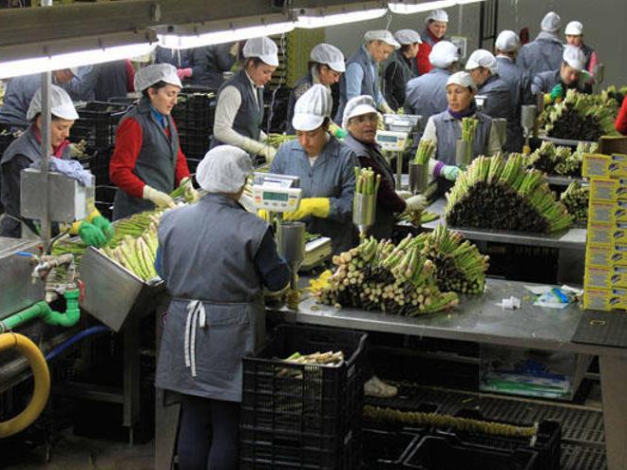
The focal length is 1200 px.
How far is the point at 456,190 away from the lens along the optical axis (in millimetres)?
6812

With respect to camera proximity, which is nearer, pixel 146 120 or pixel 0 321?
pixel 0 321

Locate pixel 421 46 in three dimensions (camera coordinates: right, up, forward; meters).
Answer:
(1.15, 2.01, 12.77)

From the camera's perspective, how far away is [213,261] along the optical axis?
15.4 feet

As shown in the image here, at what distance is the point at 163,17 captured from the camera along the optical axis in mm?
4608

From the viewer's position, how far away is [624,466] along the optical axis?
476 centimetres

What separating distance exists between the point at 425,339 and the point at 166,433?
222 cm

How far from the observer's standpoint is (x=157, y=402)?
507 centimetres

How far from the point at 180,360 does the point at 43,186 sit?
3.18 feet

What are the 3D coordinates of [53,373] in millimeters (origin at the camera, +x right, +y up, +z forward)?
(-1286, -687, 6004)

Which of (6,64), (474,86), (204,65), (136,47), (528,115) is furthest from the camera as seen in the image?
(204,65)

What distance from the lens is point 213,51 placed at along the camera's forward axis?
1189 centimetres

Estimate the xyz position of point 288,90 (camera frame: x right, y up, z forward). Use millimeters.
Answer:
(-242, 1391, 11621)

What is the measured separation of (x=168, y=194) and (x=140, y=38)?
256 cm

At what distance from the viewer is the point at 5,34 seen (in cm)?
371

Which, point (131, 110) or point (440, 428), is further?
point (131, 110)

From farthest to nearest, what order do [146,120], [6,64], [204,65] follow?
[204,65] → [146,120] → [6,64]

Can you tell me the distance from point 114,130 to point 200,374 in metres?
4.78

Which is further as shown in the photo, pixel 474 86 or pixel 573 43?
pixel 573 43

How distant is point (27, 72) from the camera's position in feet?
12.8

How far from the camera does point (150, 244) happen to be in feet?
18.6

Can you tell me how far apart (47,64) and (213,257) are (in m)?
1.10

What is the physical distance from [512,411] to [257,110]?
9.64 feet
